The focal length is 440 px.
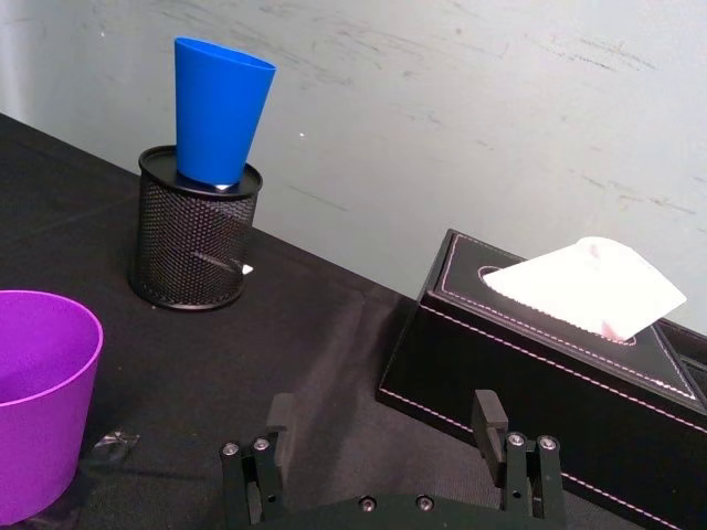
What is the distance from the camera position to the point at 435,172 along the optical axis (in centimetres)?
64.4

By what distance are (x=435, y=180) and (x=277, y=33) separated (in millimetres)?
323

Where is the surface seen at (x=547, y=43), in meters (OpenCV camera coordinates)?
(0.243, -0.277, 0.537)

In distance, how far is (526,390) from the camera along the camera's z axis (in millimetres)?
265

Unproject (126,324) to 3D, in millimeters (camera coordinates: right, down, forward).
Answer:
(-154, 40, 294)

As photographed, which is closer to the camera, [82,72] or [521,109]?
[521,109]

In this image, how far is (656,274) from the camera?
0.28 meters

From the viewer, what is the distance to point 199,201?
0.906ft

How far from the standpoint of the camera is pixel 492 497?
26.6 centimetres

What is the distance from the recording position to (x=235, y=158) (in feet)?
0.94

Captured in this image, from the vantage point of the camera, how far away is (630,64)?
51.7 centimetres

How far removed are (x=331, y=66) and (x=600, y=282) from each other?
506 mm

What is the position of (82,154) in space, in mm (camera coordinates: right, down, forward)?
(-309, -128, 494)

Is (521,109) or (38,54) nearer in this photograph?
(521,109)

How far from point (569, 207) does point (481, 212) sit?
0.12 m

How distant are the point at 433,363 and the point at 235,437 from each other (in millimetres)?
127

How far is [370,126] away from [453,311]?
18.11 inches

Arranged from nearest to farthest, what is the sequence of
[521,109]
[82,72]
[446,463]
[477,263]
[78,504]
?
[78,504], [446,463], [477,263], [521,109], [82,72]

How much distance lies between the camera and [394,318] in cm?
39.8

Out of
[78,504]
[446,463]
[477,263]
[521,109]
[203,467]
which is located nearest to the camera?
[78,504]

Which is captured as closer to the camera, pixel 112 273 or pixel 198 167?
pixel 198 167

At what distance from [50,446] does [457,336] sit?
0.21m

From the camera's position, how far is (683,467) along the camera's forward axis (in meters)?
0.25
